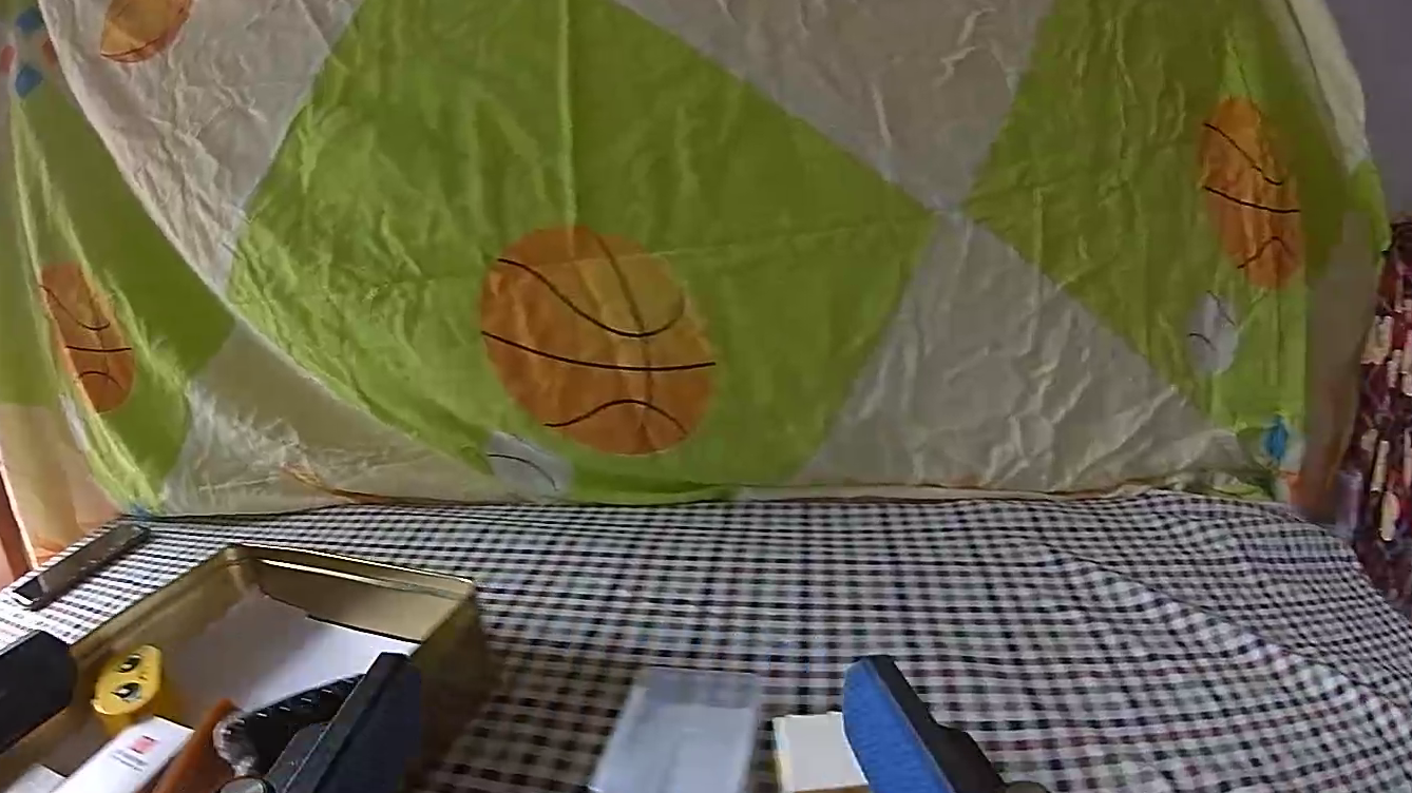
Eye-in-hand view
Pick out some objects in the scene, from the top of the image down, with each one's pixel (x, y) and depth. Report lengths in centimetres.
1. brown object: [596, 337]; 41.9 cm
2. yellow round toy: [129, 688]; 23.2 cm

